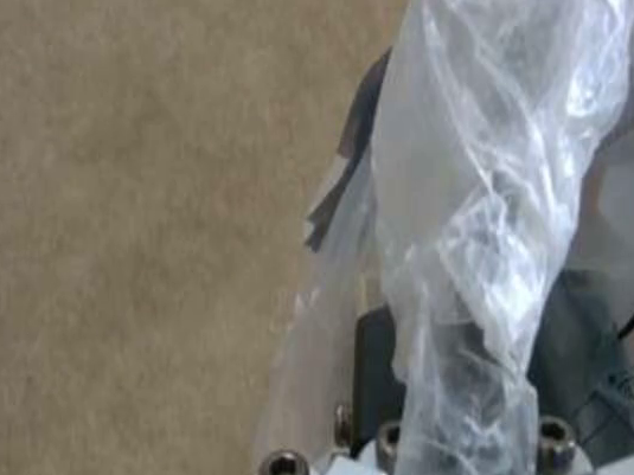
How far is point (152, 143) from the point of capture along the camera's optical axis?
62.1 cm

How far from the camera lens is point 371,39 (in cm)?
84.3

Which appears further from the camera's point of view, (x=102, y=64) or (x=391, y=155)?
(x=102, y=64)

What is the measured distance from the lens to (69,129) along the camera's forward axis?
1.932 feet

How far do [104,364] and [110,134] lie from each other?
0.600 feet

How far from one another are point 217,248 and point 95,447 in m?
0.189

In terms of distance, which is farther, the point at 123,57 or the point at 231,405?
the point at 123,57

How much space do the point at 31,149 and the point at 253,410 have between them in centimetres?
27.0

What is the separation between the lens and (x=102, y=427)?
0.496 metres

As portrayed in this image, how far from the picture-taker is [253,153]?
672mm

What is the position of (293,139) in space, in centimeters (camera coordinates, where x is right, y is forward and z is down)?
(-2.5, 70.7, -8.7)

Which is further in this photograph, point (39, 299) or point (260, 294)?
point (260, 294)

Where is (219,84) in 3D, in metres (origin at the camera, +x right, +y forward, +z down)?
(-0.108, 0.689, -0.129)

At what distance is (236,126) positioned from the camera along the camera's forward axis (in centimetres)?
67.7

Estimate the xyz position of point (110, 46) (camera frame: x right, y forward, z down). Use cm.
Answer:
(-21.2, 64.4, -14.8)

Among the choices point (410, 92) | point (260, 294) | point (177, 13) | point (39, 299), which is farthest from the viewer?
point (177, 13)

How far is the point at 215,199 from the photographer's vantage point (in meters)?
0.628

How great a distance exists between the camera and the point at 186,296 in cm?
57.2

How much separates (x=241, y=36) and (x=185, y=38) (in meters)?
0.071

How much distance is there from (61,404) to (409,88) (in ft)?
1.481

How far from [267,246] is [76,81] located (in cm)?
22.2

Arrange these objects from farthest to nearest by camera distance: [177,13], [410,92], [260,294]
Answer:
[177,13] → [260,294] → [410,92]

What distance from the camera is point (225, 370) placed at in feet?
1.834
